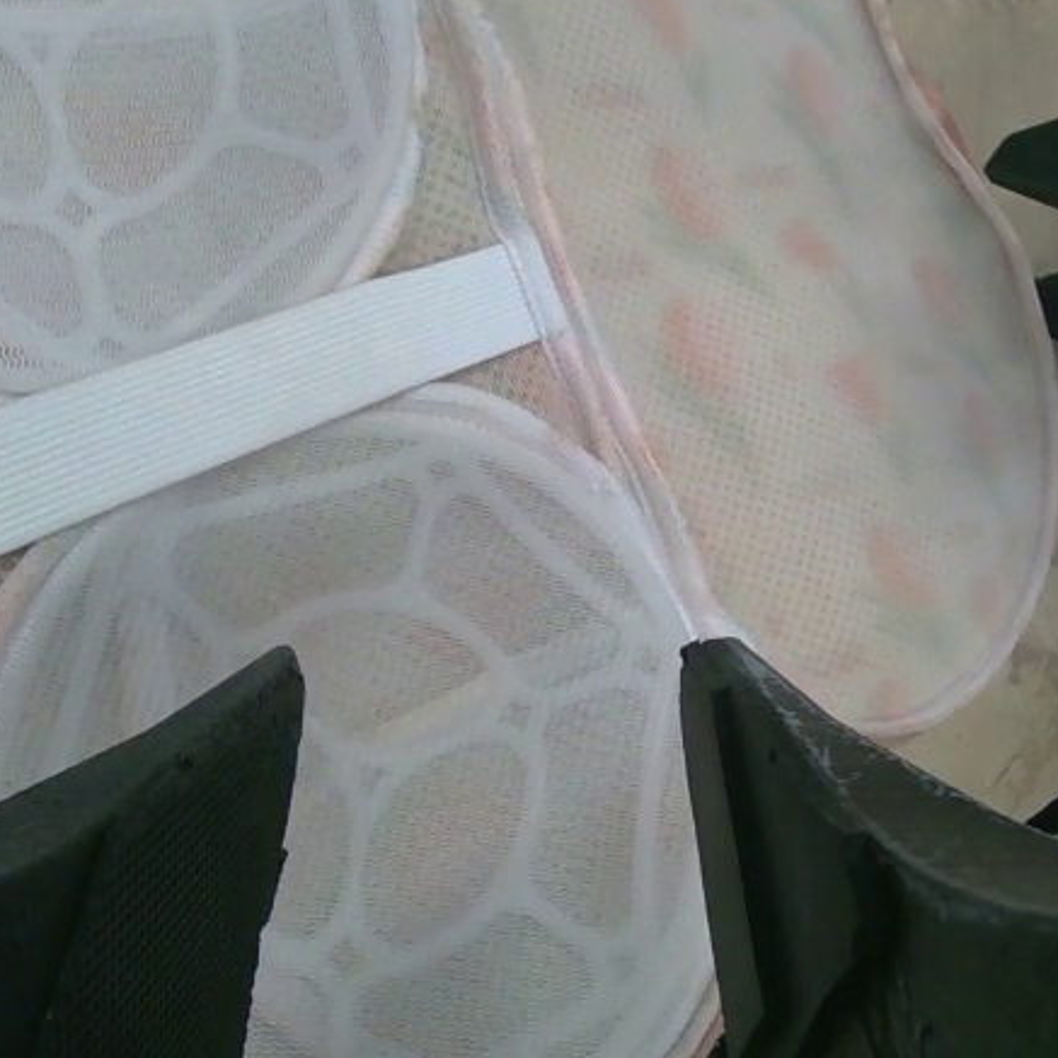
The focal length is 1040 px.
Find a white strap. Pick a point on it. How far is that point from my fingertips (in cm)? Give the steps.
Where the fingertips would meet: pixel (508, 663), depth: about 14.8 cm
White strap: pixel (95, 441), depth: about 19.5 cm
Ahead = object depth - fingertip depth = 19.5 - 14.8 = 4.7 cm
Right of the fingertips: about -8.0 cm
Down from the fingertips: about -3.3 cm
Straight-line distance = sqrt(ahead^2 + right^2 + down^2) = sqrt(4.7^2 + (-8.0)^2 + (-3.3)^2) = 9.8 cm
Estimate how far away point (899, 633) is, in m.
0.302
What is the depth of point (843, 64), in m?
0.333
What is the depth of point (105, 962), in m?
0.079
